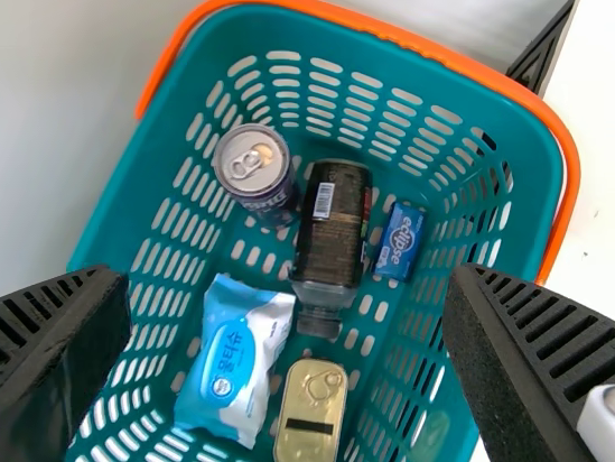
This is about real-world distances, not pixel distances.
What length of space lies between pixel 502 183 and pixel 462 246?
6.1 cm

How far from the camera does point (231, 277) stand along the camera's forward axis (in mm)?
458

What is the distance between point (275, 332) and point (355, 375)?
105 mm

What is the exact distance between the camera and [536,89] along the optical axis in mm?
358

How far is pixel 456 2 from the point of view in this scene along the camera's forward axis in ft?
1.41

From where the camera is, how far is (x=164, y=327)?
0.40m

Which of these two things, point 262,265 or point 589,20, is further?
point 262,265

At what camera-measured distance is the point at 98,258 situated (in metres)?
0.27

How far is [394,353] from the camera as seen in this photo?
0.40m

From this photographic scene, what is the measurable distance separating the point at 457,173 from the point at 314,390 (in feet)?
0.77

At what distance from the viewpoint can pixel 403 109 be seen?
358 mm

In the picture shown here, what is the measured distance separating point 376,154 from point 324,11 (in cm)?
17.4

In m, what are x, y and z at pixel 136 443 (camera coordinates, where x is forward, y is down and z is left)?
(0.361, 0.177, 0.143)

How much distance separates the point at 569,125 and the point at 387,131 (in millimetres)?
148

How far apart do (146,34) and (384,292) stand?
0.32 meters

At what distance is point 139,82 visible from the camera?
379 mm

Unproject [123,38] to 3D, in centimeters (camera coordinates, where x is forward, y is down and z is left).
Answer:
(34.8, -15.2, 14.5)

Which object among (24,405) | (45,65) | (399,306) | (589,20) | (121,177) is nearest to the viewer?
(24,405)

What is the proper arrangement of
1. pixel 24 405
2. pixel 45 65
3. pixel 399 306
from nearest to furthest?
pixel 24 405 → pixel 45 65 → pixel 399 306

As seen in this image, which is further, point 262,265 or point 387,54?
point 262,265

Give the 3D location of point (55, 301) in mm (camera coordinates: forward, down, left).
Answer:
(97, 15, 56)

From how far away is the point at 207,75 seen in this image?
1.012 feet
